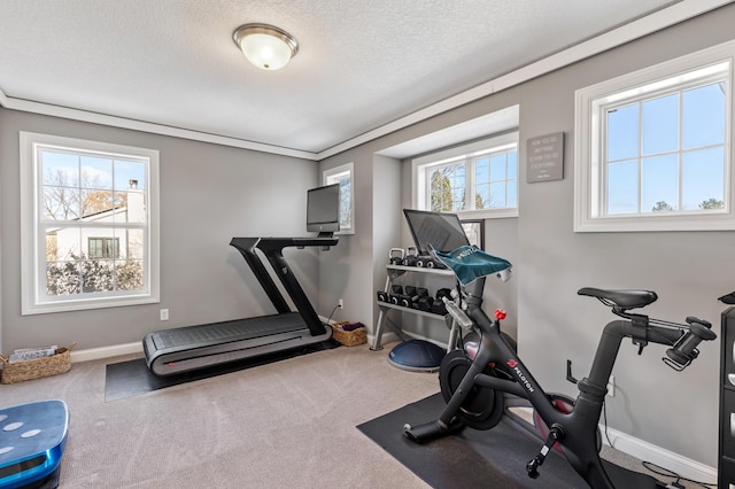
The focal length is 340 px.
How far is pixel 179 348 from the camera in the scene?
3.19 meters

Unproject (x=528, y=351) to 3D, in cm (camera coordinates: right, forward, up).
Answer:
(123, 258, -82)

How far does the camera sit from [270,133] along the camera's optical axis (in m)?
4.30

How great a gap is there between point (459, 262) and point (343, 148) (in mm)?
3008

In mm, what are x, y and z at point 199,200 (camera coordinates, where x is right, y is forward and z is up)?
(-2127, 4281, 559)

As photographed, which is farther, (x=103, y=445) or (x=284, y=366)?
(x=284, y=366)

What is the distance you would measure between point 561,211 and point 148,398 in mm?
3537

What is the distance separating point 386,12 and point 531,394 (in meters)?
2.35

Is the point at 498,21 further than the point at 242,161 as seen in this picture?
No

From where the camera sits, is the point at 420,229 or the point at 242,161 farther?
the point at 242,161

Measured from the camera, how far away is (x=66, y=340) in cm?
353

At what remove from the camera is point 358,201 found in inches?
175

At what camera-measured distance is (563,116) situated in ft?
7.90

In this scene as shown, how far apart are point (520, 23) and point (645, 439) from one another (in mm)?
2650

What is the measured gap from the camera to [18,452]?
1809 millimetres

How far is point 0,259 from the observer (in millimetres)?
3189

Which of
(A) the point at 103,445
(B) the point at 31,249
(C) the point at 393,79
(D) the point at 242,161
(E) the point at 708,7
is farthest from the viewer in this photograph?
(D) the point at 242,161

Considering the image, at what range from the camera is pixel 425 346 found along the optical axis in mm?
3598

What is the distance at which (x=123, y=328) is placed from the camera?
3818mm

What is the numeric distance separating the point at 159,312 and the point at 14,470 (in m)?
2.45

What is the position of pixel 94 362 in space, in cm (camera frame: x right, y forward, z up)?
(-287, 356, -124)

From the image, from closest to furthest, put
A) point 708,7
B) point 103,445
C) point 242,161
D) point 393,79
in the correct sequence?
1. point 708,7
2. point 103,445
3. point 393,79
4. point 242,161

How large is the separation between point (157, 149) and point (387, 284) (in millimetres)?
3133
